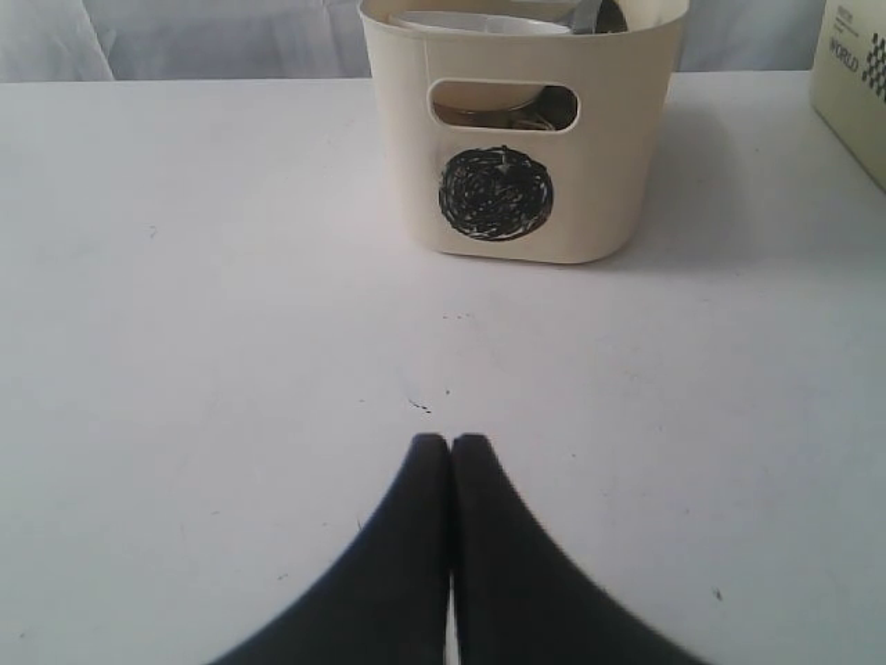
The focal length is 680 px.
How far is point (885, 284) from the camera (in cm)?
39.3
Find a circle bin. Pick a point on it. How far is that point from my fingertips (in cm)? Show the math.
Where the fingertips would meet: pixel (450, 483), depth: about 12.0 cm
Circle bin: pixel (551, 197), depth: about 38.3 cm
Forward = object depth - fingertip depth = 38.3 - 12.0 = 26.3 cm
Right of the fingertips: about 6.1 cm
Down from the fingertips: about -9.1 cm
Distance = sqrt(forward^2 + right^2 + down^2) = sqrt(26.3^2 + 6.1^2 + (-9.1)^2) = 28.5 cm
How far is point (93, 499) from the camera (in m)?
0.300
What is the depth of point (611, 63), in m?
0.328
